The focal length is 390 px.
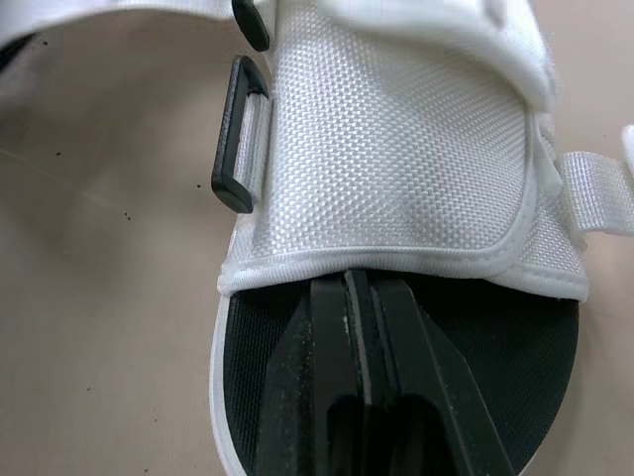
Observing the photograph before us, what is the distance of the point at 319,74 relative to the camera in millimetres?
94

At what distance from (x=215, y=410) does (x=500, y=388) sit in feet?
0.240

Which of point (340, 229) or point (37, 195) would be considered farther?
point (37, 195)

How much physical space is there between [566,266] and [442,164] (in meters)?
0.052

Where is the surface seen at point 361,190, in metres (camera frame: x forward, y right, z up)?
(0.085, 0.010, 0.012)

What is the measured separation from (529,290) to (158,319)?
10.5 centimetres

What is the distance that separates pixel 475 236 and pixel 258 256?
50 mm

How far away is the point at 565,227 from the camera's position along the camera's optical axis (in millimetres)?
112

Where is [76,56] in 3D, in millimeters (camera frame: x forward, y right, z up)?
(161, -102, 81)

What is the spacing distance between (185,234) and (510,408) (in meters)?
0.107

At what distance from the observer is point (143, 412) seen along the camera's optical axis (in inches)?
3.85

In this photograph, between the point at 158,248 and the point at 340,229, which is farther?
the point at 158,248

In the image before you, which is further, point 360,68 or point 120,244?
point 120,244

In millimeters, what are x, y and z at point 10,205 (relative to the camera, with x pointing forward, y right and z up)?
(121, -98, 12)

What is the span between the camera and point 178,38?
0.579 ft

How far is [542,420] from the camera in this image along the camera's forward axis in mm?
100

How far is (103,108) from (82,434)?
0.384ft

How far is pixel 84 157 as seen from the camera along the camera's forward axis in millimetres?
135

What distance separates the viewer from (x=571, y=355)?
0.362 feet

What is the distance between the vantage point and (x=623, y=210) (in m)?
0.107

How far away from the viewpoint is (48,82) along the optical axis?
0.151 metres
